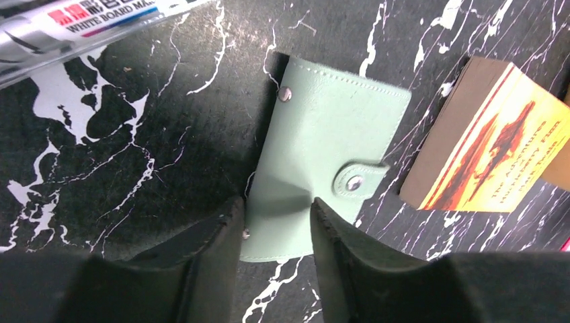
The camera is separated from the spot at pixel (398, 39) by 152 mm.
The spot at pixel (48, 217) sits 110 mm from the camera.
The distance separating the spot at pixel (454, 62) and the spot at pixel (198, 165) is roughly 168 mm.
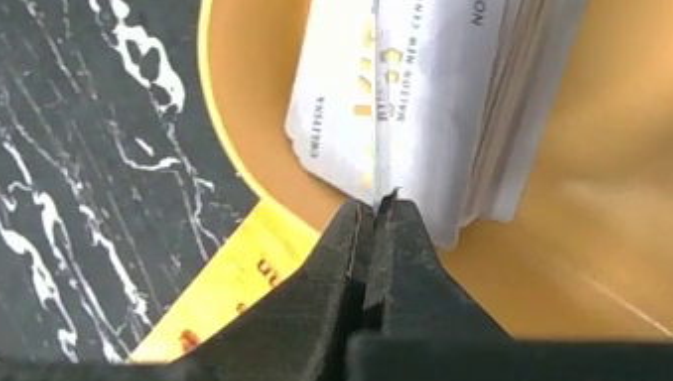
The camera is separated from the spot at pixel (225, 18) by 222 mm.
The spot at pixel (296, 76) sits 228 mm from the camera.
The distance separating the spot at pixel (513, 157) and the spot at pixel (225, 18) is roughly 81 mm.
